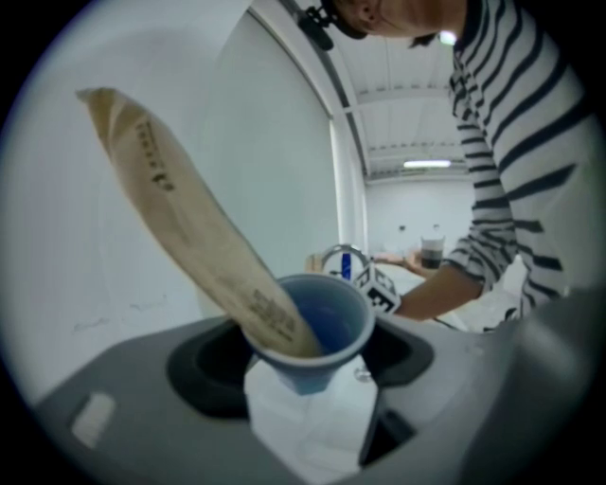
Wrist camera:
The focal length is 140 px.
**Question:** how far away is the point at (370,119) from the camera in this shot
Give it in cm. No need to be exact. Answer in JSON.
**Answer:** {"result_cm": 175}

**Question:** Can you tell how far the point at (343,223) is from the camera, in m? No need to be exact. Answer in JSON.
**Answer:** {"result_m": 1.54}

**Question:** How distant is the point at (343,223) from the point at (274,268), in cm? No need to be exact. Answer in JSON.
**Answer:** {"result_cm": 118}

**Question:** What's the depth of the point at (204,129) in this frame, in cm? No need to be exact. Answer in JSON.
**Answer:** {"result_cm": 27}

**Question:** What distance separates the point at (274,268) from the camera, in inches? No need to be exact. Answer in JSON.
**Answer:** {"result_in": 21}

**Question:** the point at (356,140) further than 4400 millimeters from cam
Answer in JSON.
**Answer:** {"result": false}

